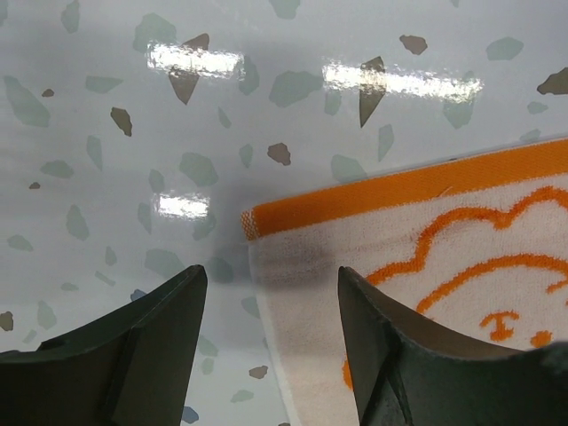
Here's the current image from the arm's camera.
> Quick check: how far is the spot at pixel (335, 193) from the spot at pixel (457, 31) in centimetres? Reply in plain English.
Measured in 3D, the distance from the spot at pixel (335, 193) to the spot at pixel (457, 31) is 8.0 centimeters.
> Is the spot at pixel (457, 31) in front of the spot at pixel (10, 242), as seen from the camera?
Yes.
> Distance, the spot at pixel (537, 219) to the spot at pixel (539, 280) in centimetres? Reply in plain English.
The distance separating the spot at pixel (537, 219) and the spot at pixel (539, 280) is roughly 3.3 centimeters.
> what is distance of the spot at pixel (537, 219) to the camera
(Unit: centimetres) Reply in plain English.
The estimated depth of the spot at pixel (537, 219) from the camera is 15.9 centimeters.
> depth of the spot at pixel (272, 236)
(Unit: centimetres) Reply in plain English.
In camera coordinates, the spot at pixel (272, 236) has a depth of 16.2 centimeters.
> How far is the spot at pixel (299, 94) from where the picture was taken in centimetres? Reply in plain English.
The camera depth at the spot at pixel (299, 94) is 14.1 centimeters.
